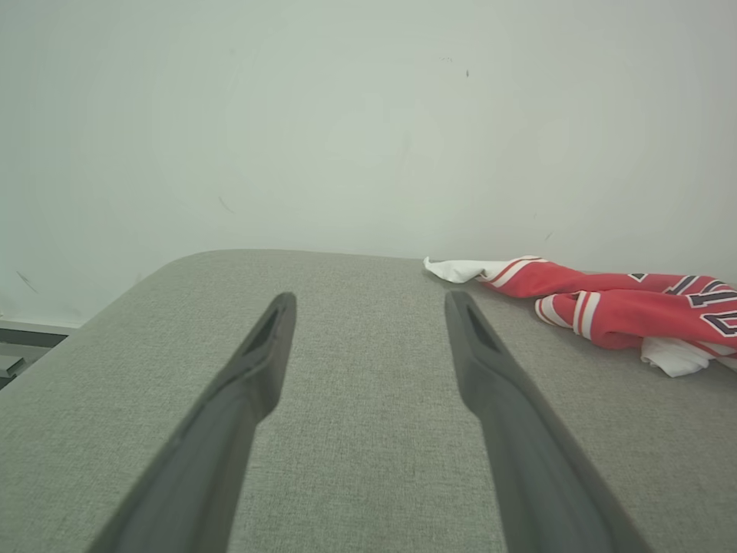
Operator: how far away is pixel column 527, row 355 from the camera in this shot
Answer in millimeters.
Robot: 309 mm.
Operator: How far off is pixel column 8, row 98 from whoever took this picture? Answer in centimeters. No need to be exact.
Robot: The camera is 60 cm from pixel column 8, row 98.
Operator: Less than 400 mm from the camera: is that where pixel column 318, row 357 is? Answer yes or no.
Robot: yes
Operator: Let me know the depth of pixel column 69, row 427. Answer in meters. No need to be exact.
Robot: 0.24 m or so.
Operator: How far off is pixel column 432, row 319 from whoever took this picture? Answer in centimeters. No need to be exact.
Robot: Around 35 cm.
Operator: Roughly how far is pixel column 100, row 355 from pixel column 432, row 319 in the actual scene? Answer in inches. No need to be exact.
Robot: About 12 in, straight-line.
